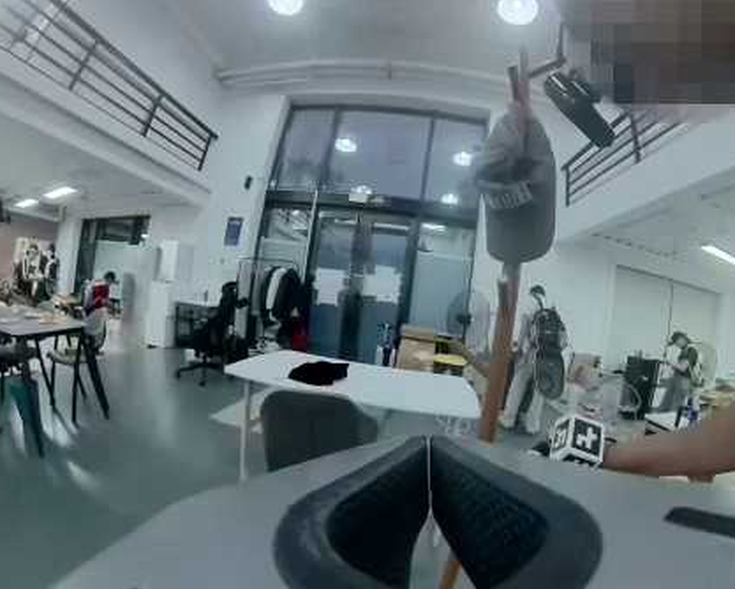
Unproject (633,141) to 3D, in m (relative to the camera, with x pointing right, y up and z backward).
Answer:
(2.736, 1.738, -1.753)

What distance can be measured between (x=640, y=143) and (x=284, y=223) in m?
5.082

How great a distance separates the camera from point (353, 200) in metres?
4.175

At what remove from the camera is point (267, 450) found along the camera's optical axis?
0.911 m

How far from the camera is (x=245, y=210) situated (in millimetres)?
4283

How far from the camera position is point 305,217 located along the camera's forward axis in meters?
4.409

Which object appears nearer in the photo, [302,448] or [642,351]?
[302,448]

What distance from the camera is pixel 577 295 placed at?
3351 mm

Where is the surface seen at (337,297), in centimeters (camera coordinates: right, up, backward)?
(-47.6, -4.1, -425.3)

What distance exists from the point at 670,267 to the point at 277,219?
7.272 meters

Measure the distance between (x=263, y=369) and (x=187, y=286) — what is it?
4001 millimetres

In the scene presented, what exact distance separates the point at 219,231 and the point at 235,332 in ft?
5.534

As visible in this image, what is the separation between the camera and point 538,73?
0.381m

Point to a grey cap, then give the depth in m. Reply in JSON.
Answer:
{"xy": [517, 200], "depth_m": 0.325}

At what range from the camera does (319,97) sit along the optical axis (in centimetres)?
426.8

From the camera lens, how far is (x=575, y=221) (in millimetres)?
2790

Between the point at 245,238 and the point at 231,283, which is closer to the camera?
the point at 231,283

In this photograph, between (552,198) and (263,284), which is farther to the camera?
(263,284)
